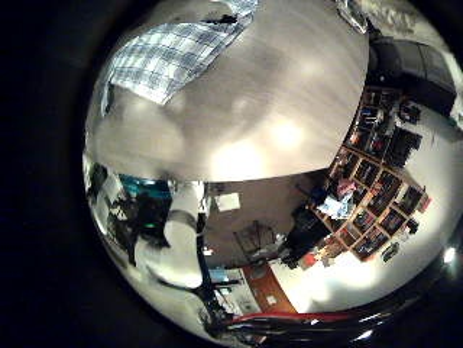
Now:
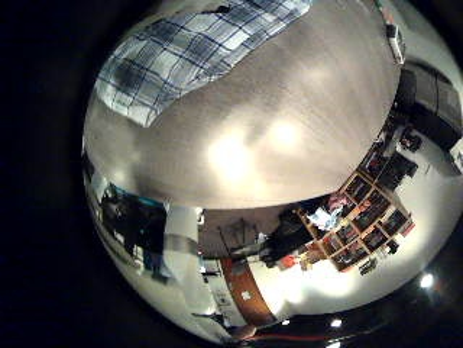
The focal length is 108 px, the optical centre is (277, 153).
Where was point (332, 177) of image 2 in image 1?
[313, 149]
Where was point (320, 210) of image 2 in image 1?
[329, 199]
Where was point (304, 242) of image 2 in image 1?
[322, 237]
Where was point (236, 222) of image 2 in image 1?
[250, 225]
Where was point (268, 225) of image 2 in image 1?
[283, 225]
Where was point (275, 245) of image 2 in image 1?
[294, 244]
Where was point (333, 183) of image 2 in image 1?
[318, 156]
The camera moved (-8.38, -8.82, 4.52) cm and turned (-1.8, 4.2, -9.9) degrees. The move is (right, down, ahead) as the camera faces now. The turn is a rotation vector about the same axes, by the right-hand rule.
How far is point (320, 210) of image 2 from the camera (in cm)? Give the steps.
In image 1: (329, 199)
Lens distortion: too large to triangulate
Estimated depth: about 108.5 cm
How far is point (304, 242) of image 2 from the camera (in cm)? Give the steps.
In image 1: (322, 237)
Lens distortion: too large to triangulate
Estimated depth: about 175.0 cm
